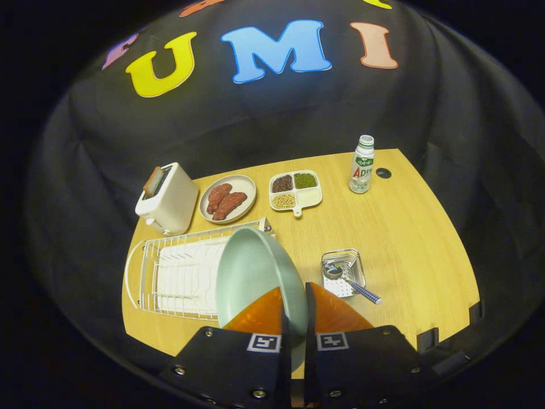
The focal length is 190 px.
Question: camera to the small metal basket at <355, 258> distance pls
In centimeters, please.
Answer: 34 centimeters

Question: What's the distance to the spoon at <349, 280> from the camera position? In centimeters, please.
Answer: 31 centimeters

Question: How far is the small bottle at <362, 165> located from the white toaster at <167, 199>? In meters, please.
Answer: 0.55 meters

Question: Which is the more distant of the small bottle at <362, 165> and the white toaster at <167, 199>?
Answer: The white toaster

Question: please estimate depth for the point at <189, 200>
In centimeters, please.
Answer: 60 centimeters

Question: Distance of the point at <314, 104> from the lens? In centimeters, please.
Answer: 59 centimeters

